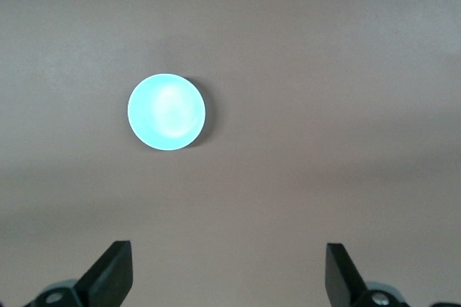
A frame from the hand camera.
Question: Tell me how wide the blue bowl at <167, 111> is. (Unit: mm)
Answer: ~124 mm.

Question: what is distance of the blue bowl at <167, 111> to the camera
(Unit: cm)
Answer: ~55.2 cm.

